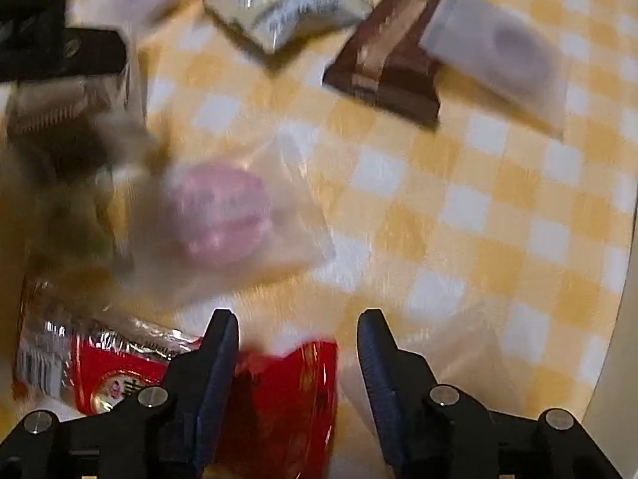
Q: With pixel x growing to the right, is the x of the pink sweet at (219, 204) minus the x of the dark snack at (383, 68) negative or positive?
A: negative
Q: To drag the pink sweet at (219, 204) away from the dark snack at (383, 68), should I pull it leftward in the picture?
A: yes
